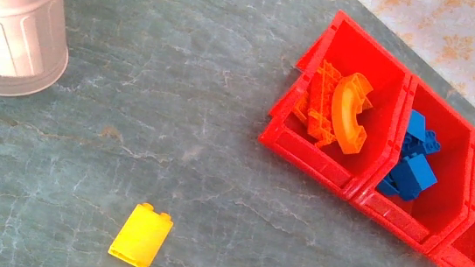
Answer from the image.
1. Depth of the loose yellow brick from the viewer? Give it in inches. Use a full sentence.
The loose yellow brick sits 10.3 inches from the camera.
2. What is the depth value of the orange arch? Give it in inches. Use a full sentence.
From the viewpoint of this photo, the orange arch is 15.0 inches away.
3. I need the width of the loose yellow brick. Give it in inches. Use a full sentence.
Measured across, the loose yellow brick comes to 1.3 inches.
